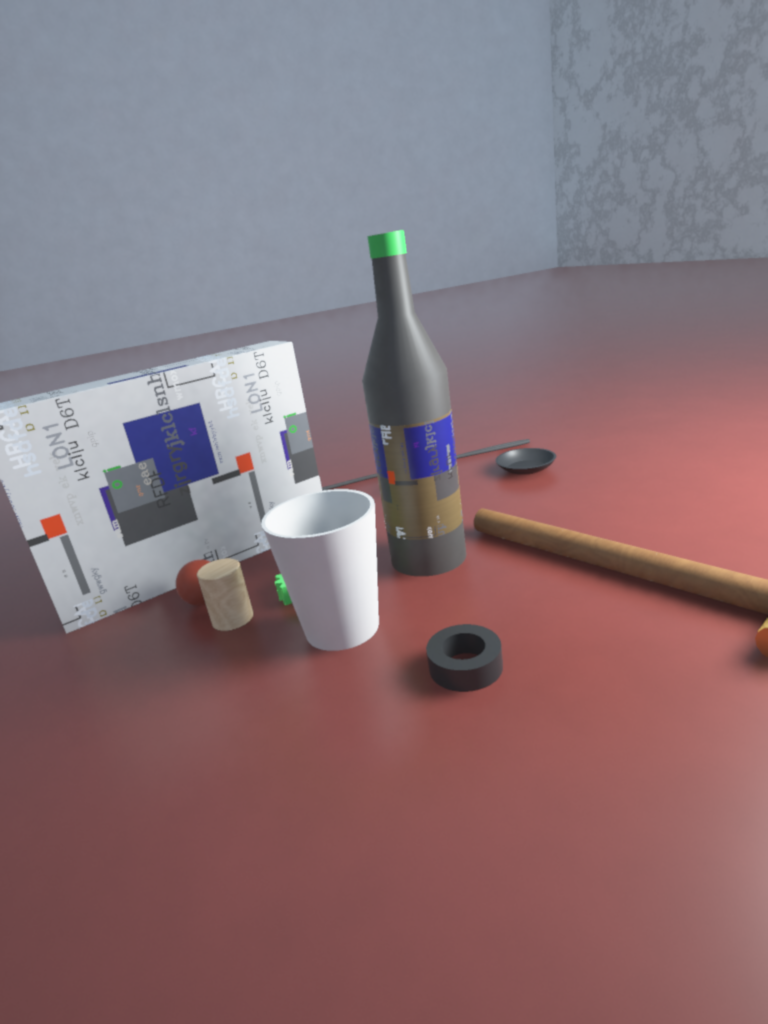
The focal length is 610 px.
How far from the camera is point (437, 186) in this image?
3.593 m

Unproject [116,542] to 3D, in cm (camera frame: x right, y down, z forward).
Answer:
(-25.8, 2.9, 58.6)

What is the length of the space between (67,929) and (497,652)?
0.293 m

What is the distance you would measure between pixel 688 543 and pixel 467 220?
3652 millimetres

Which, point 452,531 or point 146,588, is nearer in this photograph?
point 452,531

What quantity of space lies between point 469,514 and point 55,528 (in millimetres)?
421

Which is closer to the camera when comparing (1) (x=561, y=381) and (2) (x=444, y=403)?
(2) (x=444, y=403)

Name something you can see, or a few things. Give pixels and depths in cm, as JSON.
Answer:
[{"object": "bottle", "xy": [411, 425], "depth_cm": 52.0}, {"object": "cup", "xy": [328, 564], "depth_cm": 45.0}]

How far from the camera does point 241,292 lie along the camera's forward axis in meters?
3.401

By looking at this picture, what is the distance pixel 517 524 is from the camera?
599 millimetres

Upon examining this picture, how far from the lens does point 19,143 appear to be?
2848mm

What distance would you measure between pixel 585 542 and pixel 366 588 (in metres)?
0.209

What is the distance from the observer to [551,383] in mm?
1191

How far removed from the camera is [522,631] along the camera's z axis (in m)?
0.479

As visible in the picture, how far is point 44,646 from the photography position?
566mm

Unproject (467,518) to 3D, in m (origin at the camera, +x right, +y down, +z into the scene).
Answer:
(0.094, 0.007, 0.684)

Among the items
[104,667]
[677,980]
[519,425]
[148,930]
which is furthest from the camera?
[519,425]

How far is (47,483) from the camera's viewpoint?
53.9 cm
